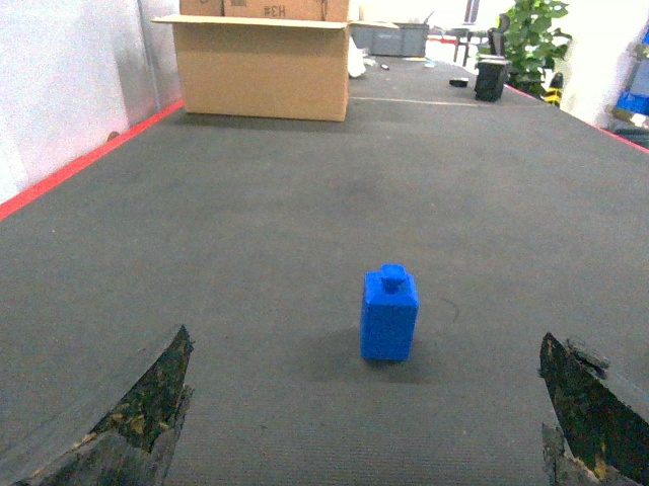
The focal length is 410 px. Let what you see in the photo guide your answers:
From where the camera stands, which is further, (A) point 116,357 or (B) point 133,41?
(B) point 133,41

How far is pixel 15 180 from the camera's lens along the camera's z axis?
2.240ft

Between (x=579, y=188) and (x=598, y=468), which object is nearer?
(x=598, y=468)

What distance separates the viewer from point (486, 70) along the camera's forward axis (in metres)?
1.501

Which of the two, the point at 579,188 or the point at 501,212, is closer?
the point at 501,212

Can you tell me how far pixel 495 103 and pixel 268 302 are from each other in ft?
4.551

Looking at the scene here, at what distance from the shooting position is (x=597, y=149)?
3.429ft

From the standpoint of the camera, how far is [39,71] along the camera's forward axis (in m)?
0.729

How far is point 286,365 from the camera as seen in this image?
37.9 centimetres

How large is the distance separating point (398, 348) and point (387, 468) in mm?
105

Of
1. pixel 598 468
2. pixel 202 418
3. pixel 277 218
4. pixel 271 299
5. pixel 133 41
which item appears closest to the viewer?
pixel 598 468

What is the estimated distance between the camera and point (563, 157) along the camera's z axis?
3.188 feet

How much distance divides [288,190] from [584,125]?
106.3cm

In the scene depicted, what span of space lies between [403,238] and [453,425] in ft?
1.006

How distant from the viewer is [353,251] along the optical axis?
0.556 meters

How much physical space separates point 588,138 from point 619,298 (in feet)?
2.766

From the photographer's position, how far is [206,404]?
1.118ft

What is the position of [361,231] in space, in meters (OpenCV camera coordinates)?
(0.041, -0.031, 0.608)

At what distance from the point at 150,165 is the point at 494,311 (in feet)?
2.268

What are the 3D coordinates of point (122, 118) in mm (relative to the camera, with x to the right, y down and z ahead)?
(-522, -331, 1009)

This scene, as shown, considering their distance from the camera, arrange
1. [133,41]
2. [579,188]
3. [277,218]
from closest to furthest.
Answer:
[277,218] → [579,188] → [133,41]

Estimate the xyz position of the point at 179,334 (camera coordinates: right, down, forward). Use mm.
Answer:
(-35, 19, 95)

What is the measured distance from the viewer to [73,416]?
0.069 metres
